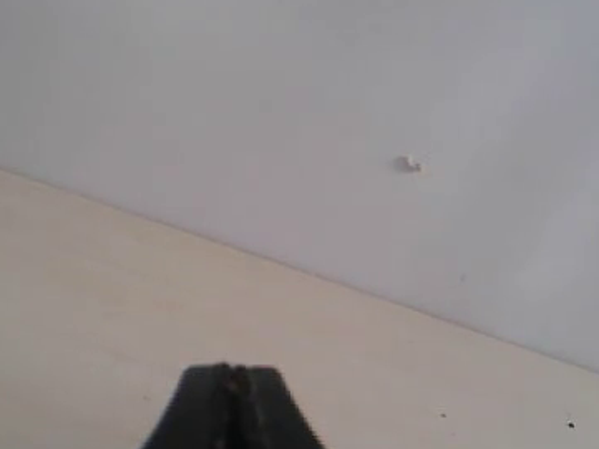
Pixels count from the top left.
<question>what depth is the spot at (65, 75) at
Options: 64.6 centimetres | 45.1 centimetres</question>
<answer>64.6 centimetres</answer>
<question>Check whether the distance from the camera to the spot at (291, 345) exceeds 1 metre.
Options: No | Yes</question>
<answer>No</answer>
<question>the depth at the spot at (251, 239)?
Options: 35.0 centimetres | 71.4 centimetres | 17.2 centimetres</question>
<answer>71.4 centimetres</answer>
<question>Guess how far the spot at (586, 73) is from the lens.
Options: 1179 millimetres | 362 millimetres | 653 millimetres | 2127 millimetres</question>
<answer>653 millimetres</answer>
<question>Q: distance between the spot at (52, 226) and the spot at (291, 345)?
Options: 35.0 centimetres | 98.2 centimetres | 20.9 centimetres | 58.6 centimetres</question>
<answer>20.9 centimetres</answer>
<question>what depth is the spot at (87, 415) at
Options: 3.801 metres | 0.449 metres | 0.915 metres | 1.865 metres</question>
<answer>0.449 metres</answer>
